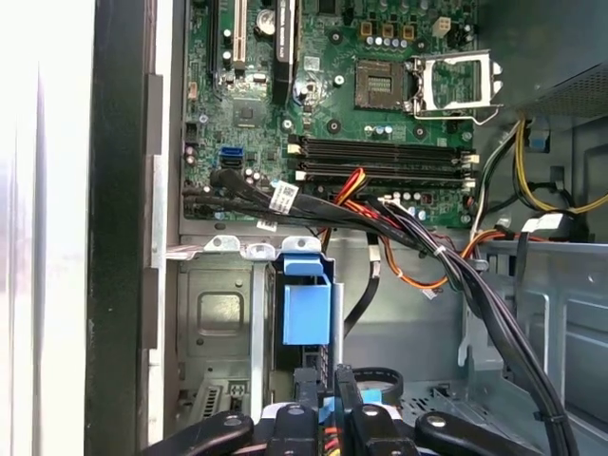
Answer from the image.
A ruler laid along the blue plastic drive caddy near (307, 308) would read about 4 centimetres.
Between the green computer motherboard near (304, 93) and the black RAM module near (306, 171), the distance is 7 centimetres.
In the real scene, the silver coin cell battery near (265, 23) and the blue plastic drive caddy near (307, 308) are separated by 24 centimetres, point to point.
